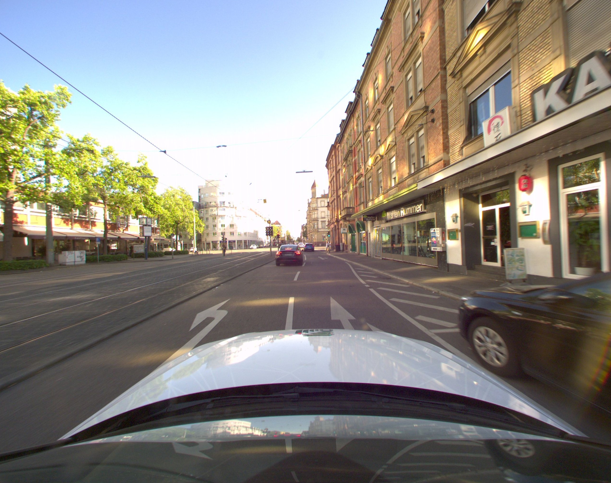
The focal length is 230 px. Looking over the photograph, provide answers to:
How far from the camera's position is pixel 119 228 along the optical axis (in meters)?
35.8

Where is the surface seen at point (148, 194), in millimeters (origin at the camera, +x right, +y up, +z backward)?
(-23274, 6854, -34974)

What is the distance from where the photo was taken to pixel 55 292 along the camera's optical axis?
8.47 m

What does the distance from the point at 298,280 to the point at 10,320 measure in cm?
747

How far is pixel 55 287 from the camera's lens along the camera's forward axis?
379 inches

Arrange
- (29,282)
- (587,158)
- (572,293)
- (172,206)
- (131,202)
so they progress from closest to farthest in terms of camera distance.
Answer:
(572,293), (587,158), (29,282), (131,202), (172,206)

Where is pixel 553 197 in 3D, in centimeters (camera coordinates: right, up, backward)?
(639, 112, -578)

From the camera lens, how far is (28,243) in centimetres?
2549

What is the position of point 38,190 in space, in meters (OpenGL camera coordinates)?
(-20.92, 3.91, -18.71)

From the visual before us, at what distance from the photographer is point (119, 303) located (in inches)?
242

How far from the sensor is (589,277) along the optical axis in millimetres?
1881

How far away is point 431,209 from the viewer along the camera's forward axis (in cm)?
1107

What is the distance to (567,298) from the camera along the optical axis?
1978mm

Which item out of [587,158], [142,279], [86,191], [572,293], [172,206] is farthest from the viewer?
[172,206]

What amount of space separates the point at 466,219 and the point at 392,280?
3.73 m

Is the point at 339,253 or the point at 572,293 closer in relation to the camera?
the point at 572,293

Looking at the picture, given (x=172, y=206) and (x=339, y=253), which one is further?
(x=172, y=206)

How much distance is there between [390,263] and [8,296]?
16643mm

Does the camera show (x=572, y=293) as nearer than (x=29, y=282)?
Yes

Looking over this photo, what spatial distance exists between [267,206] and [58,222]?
24.6 meters

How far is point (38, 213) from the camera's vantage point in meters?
26.1

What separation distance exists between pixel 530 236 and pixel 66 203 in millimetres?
31592

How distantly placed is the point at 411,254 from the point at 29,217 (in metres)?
35.7
